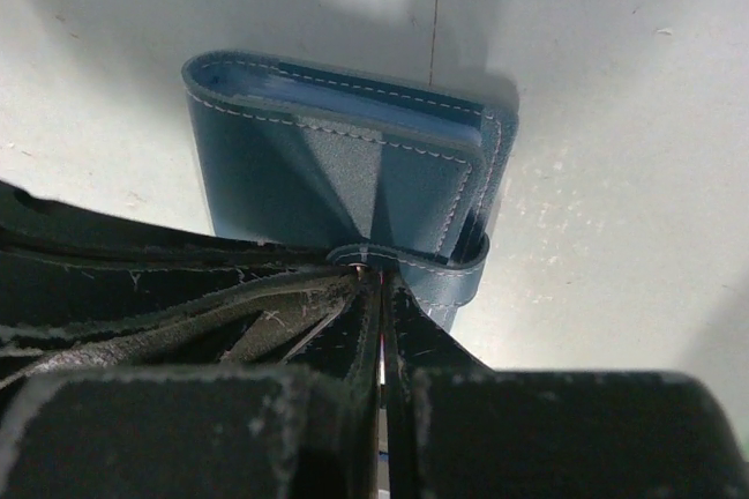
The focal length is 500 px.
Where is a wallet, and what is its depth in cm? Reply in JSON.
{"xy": [353, 158], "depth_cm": 11.1}
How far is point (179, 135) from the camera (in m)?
0.14
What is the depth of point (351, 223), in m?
0.12
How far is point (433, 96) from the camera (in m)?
0.11
